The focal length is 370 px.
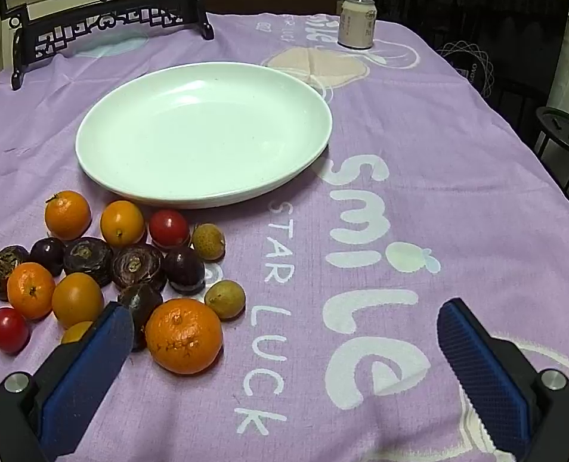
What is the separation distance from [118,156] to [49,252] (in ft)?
0.439

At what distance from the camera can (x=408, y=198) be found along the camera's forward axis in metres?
0.311

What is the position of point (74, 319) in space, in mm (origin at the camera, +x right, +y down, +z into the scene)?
(-130, 57, 197)

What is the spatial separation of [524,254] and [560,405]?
25.7 centimetres

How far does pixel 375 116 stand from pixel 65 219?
34.3 centimetres

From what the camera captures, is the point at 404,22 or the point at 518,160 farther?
the point at 404,22

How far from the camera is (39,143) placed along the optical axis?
0.347 m

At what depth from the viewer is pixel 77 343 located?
0.081 m

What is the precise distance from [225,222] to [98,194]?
12.3 centimetres

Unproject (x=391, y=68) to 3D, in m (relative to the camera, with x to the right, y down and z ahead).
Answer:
(0.166, -0.247, 0.509)

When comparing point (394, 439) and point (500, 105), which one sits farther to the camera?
point (500, 105)

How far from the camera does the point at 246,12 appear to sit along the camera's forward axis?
1145mm

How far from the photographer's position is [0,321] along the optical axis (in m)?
0.180

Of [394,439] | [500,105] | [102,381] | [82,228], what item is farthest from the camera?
[500,105]

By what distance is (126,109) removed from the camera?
373mm

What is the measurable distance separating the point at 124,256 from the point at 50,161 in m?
0.186

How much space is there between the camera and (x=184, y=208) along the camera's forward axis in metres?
0.270

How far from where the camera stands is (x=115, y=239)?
242 mm

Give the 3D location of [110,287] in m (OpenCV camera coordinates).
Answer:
(-0.123, 0.042, 0.238)

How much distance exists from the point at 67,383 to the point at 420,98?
0.490 meters

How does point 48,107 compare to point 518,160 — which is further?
point 48,107

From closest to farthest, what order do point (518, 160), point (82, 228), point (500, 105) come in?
point (82, 228) < point (518, 160) < point (500, 105)

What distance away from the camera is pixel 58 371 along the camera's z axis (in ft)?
0.230
